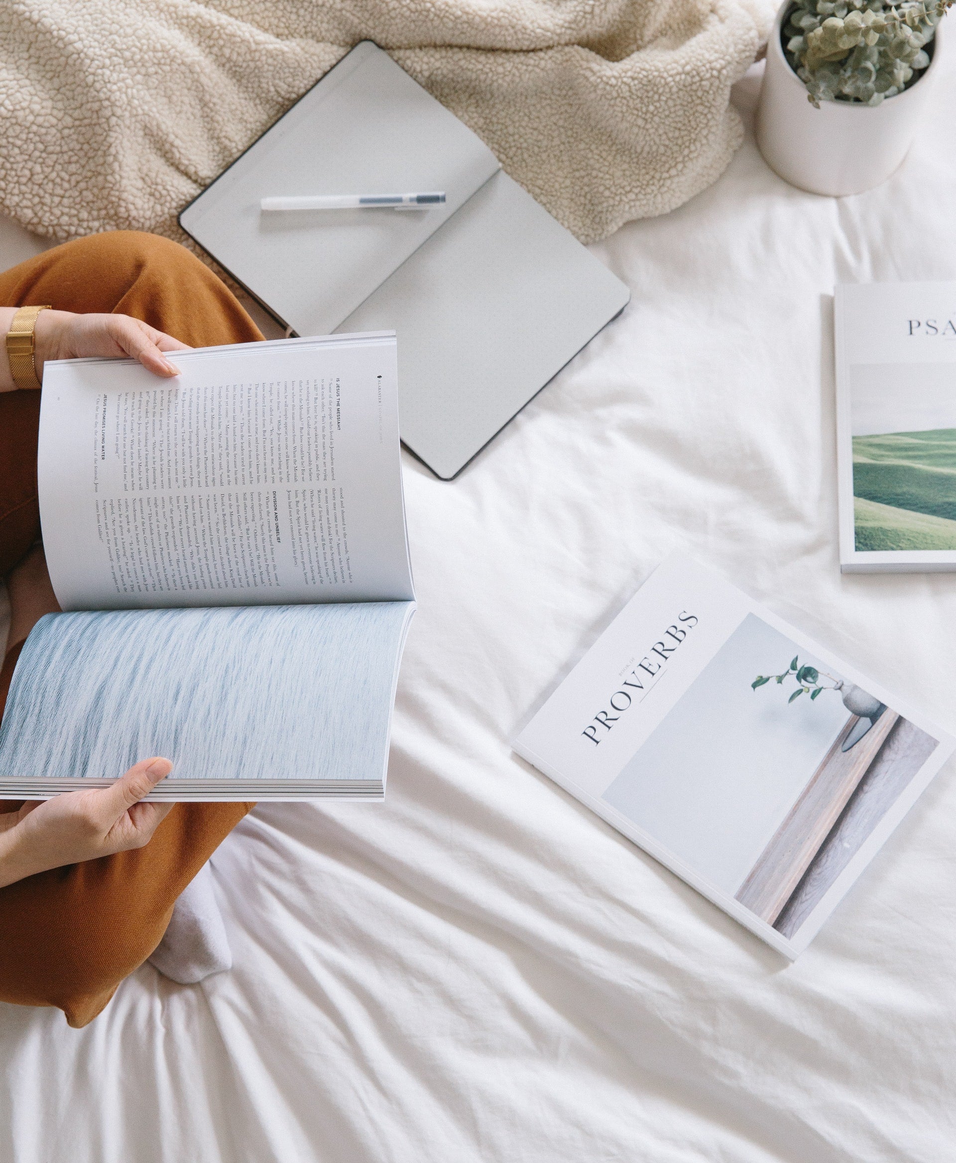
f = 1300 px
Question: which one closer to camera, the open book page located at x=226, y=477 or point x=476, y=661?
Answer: open book page located at x=226, y=477

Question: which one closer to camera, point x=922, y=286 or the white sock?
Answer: white sock

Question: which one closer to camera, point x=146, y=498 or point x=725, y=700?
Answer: point x=146, y=498

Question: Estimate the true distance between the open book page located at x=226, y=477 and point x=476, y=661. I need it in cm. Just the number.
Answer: 26.2

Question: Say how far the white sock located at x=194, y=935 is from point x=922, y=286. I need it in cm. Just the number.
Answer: 76.8

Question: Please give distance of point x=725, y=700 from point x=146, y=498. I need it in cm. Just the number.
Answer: 45.6

